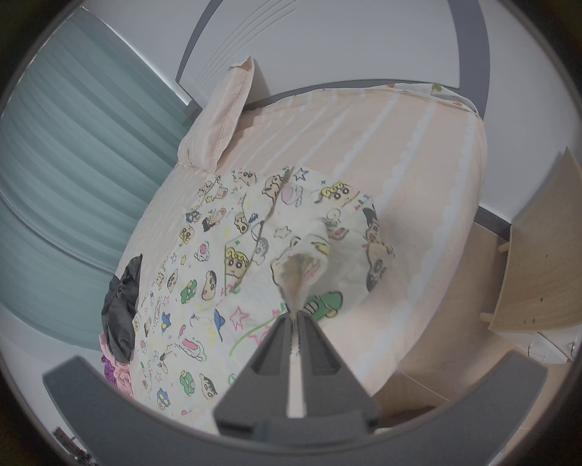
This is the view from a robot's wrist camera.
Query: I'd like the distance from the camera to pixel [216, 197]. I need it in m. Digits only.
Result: 0.323
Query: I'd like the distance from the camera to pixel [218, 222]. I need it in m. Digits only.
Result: 0.282
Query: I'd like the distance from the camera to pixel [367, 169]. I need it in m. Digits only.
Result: 0.194
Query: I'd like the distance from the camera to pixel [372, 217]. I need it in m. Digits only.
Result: 0.149
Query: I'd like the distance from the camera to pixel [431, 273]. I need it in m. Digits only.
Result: 0.116
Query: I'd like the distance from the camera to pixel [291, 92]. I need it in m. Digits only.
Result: 0.401
